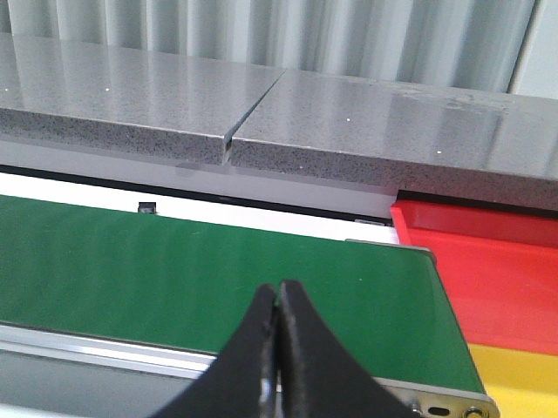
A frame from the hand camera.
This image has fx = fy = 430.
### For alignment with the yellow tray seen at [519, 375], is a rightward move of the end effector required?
yep

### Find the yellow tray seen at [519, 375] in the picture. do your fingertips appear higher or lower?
higher

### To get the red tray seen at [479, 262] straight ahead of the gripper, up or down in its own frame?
down

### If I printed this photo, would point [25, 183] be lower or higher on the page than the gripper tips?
higher

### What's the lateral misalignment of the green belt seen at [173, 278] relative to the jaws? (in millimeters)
78 left

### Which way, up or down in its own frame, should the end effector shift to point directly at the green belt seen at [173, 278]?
down

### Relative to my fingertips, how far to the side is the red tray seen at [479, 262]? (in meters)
0.23 right

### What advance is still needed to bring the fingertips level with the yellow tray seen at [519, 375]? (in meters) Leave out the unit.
0.16

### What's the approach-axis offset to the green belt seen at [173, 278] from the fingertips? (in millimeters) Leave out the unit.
171

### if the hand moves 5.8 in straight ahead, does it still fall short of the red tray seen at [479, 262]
yep

